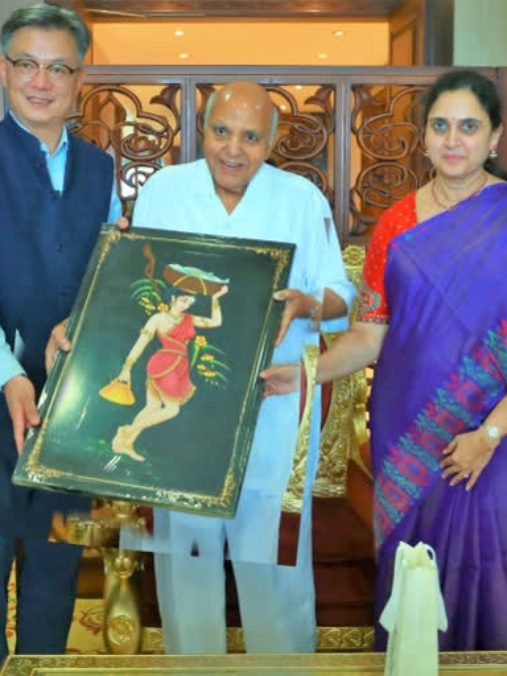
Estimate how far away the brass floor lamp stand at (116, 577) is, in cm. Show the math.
Edges: (108, 501), (108, 653)
Real span ≈ 38.9 cm
Apparent span = 653 - 501 = 152 px
Focal length ≈ 880 px
Depth = focal length * real span / apparent span = 880 * 38.9 / 152 = 225.2 cm
